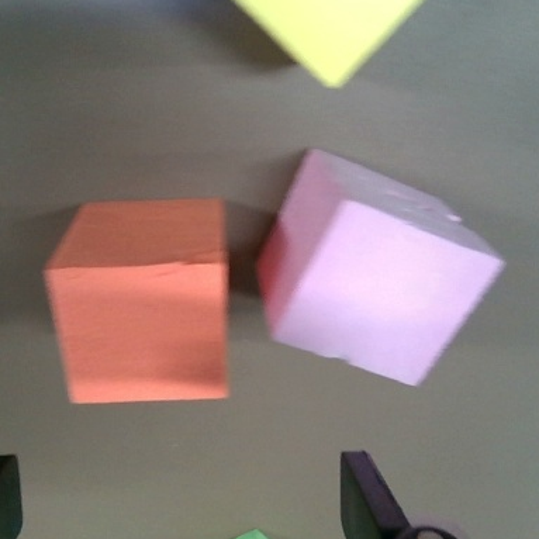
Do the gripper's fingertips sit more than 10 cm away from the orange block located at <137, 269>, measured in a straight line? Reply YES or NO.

NO

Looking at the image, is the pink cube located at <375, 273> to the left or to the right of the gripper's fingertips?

right

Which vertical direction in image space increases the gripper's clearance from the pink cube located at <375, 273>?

down

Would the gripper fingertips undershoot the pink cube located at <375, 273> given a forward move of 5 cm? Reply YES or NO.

NO

